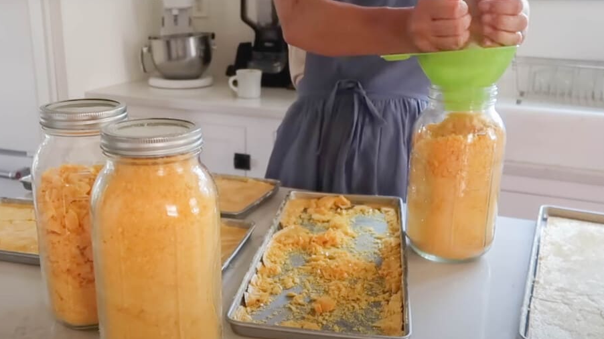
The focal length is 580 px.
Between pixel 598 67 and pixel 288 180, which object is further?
pixel 598 67

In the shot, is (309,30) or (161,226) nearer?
(161,226)

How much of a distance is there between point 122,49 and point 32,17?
1.12ft

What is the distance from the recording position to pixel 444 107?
2.16 ft

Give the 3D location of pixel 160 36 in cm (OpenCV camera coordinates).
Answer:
(-48, -45, 195)

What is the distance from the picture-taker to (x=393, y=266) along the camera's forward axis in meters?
0.64

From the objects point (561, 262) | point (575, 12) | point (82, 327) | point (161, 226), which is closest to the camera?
point (161, 226)

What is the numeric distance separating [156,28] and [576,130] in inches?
57.6

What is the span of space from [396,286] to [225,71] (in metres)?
1.69

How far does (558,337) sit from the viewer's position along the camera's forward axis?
518 millimetres

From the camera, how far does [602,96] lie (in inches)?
65.8

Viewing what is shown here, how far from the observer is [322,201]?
0.81 meters

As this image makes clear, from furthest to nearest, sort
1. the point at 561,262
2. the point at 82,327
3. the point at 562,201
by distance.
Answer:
the point at 562,201
the point at 561,262
the point at 82,327

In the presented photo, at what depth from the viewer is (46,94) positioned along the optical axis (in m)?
1.73

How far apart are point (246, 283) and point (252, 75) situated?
1.22 meters

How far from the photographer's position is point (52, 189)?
1.66 ft

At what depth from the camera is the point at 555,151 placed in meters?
1.43

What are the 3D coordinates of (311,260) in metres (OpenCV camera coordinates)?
(0.01, 0.10, 0.66)

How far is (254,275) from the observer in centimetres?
61

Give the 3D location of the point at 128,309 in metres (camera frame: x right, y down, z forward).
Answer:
(-0.13, 0.11, 0.44)

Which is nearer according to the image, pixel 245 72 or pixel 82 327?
pixel 82 327

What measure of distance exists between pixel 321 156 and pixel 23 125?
114 cm

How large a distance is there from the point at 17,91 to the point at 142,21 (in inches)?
20.2
